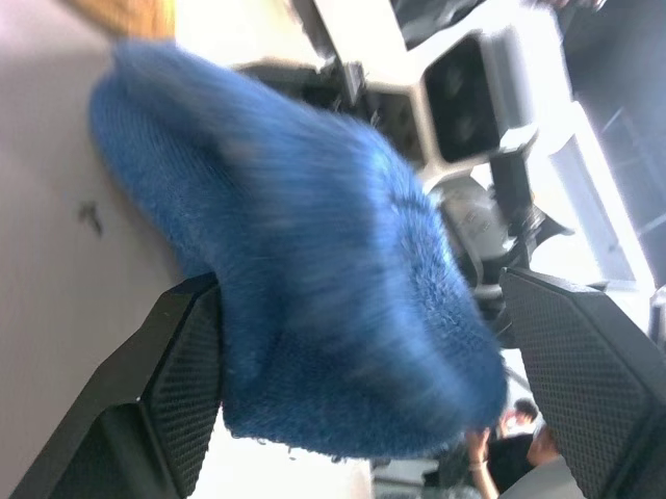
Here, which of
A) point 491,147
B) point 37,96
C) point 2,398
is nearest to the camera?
point 2,398

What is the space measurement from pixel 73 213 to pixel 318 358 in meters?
0.07

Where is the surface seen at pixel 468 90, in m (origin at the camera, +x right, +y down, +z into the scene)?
(0.046, -0.054, 0.138)

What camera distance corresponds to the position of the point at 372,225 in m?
0.08

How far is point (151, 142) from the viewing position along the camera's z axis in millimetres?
100

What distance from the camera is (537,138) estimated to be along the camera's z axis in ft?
0.42

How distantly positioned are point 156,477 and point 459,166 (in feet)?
0.45

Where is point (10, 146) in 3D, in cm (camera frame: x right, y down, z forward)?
(-7.0, -2.3, 8.8)

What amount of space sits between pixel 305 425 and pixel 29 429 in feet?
0.16

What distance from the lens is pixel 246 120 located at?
8.3cm

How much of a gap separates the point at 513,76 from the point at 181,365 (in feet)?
0.39

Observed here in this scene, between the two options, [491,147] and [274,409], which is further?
[491,147]

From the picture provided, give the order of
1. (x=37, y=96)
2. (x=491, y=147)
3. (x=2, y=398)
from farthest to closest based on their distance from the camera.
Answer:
(x=491, y=147) > (x=37, y=96) > (x=2, y=398)

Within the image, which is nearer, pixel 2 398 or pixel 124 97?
pixel 2 398

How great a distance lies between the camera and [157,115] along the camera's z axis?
0.10 m

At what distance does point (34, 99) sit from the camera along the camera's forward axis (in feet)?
0.32

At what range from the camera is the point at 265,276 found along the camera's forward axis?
86mm

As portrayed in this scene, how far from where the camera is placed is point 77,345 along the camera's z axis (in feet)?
0.27

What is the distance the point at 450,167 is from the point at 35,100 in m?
0.13

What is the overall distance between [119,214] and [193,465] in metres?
0.07

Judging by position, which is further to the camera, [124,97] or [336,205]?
[124,97]

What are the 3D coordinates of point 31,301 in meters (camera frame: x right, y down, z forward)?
(-0.059, 0.010, 0.079)

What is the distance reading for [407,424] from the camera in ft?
0.27
